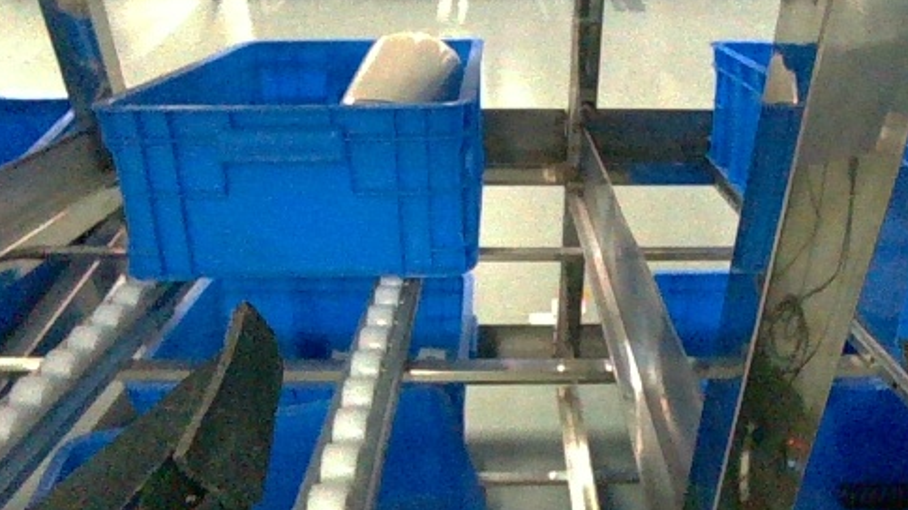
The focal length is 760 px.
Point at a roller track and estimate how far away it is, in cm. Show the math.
Pixel: (359, 404)
Endpoints: (335, 403), (393, 417)
Apparent size = sqrt((393 - 335)^2 + (417 - 403)^2) = 60 px
Physical size ≈ 4.4 cm
Depth = focal length * physical size / apparent size = 760 * 4.4 / 60 = 55.7 cm
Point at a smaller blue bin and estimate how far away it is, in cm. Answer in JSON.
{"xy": [293, 164], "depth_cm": 64.1}
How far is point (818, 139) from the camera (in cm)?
24.8
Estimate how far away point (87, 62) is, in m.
0.973
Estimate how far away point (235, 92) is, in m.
0.957
